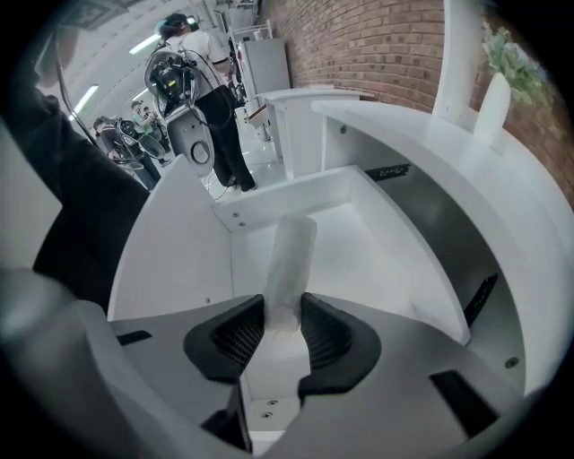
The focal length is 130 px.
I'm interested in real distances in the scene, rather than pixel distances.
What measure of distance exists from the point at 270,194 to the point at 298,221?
15.3 cm

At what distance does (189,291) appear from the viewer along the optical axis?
0.126 m

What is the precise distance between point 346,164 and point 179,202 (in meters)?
0.291

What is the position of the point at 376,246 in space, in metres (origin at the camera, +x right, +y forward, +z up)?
(0.164, 0.220, -0.038)

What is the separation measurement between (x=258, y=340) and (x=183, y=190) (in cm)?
19.8

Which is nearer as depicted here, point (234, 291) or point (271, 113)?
point (234, 291)

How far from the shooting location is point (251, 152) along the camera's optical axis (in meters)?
1.764

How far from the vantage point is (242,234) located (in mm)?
276

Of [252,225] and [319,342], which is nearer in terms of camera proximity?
[319,342]

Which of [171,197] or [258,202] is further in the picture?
[258,202]

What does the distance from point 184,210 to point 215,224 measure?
0.079 metres

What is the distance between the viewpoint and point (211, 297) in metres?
0.159

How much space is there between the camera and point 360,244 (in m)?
0.228

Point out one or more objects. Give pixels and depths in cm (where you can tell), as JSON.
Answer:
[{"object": "small white cylinder", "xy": [291, 255], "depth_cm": 9.8}, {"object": "vase", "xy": [489, 117]}, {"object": "open white desk drawer", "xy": [359, 241], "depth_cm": 23.2}]

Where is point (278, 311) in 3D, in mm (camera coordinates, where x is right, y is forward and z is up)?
(-6, 96, -67)

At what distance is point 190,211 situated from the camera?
6.62 inches

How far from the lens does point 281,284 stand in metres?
0.096

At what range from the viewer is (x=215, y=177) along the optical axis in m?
1.470
